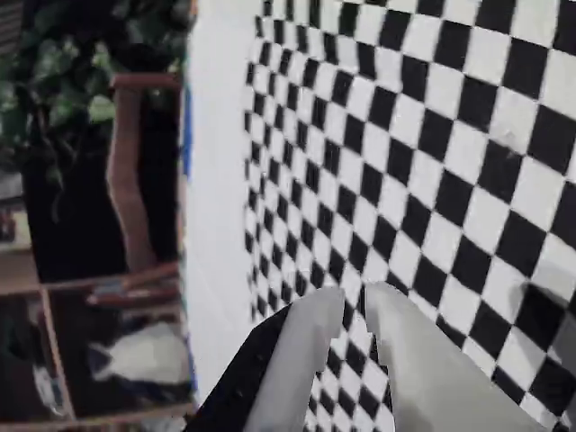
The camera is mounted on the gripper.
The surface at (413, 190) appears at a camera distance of 219 mm.
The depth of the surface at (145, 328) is 1402 mm.
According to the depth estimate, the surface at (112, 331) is 1407 mm from the camera.
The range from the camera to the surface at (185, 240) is 674 mm.
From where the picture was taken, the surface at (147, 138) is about 842 mm away.
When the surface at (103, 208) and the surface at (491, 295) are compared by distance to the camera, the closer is the surface at (491, 295).
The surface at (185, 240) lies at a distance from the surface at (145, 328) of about 871 mm.
